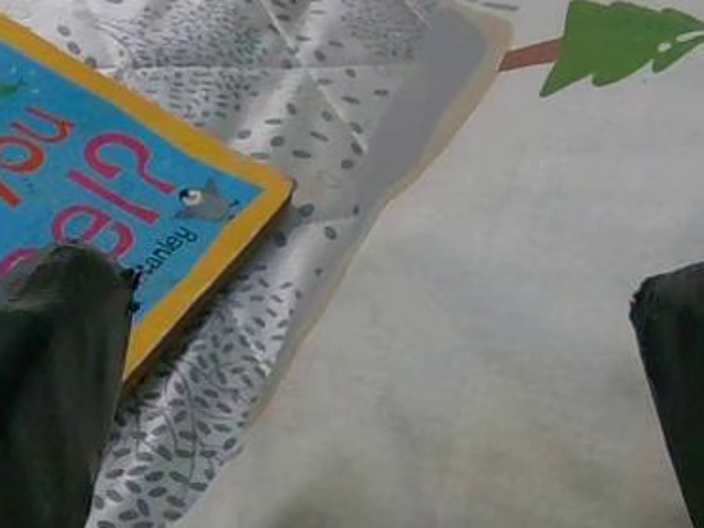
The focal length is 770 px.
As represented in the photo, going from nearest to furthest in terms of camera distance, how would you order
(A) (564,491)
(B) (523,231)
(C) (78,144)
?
1. (A) (564,491)
2. (B) (523,231)
3. (C) (78,144)

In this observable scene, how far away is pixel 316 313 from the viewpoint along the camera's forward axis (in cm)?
18.5

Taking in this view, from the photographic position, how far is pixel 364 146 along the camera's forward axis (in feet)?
1.173

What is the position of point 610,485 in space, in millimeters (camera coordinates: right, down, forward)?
(44, 38, 135)

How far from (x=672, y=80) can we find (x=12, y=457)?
6.24 inches

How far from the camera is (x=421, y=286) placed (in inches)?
6.54

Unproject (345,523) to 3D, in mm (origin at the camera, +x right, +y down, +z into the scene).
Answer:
(-1, 51, 154)

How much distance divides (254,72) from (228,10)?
49 mm

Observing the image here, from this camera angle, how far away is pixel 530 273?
15.6cm

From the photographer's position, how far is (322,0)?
1.421ft

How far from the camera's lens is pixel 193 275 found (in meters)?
0.266

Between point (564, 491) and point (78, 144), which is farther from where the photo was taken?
point (78, 144)

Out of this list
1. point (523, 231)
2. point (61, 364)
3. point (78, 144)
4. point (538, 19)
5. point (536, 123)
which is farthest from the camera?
point (78, 144)

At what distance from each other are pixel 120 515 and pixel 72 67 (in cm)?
19.5

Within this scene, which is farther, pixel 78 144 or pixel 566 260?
pixel 78 144

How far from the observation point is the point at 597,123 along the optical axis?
17.4cm

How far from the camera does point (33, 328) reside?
0.233 feet

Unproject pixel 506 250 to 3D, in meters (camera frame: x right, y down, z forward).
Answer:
(0.032, -0.003, 0.161)

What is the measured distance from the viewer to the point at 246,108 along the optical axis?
350mm

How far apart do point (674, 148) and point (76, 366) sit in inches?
5.08

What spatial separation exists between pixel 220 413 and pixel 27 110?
0.145m

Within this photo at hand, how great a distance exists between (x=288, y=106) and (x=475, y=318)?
0.744ft
